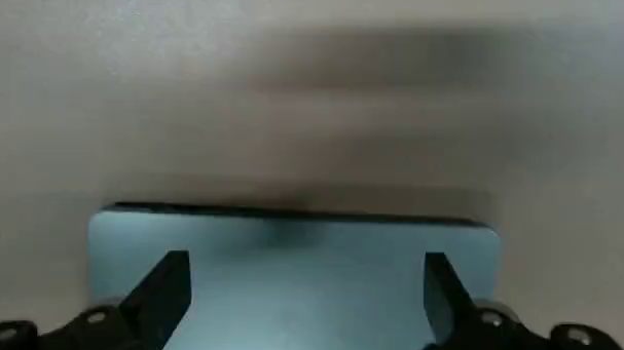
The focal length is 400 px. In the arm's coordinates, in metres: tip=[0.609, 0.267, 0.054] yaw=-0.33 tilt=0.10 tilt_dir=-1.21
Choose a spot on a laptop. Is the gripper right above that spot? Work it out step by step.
Laptop: pixel (293, 283)
Where the gripper would land: (309, 209)
Error right in the image ≈ -0.008 m
Error up in the image ≈ -0.038 m
Image right, in the arm's axes = (cos(yaw), sin(yaw)) = (cos(-0.33), sin(-0.33)) = (0.946, -0.324)
Image up, in the arm's axes = (-sin(yaw), cos(yaw)) = (0.324, 0.946)
Move = error right * image right + error up * image up = -0.008 * (0.946, -0.324) + (-0.038) * (0.324, 0.946) = (-0.020, -0.033) m
Target = tip + move = (0.609, 0.267) + (-0.020, -0.033) = (0.589, 0.234) m
Distance to move = sqrt((-0.020)^2 + (-0.033)^2) = 0.039 m
Lined up (within 0.02 m)? 0.039 >= 0.02, so no
